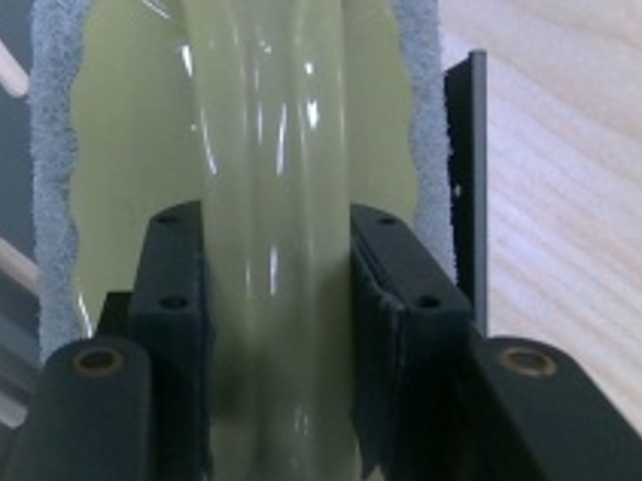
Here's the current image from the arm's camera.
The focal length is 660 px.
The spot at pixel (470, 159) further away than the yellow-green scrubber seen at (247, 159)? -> Yes
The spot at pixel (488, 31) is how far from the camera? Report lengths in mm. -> 195 millimeters
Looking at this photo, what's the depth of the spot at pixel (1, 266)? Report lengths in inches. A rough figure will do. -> 7 inches
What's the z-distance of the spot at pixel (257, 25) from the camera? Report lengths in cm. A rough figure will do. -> 9 centimeters
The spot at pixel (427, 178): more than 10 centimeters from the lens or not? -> Yes
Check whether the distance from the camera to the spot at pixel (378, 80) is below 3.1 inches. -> No
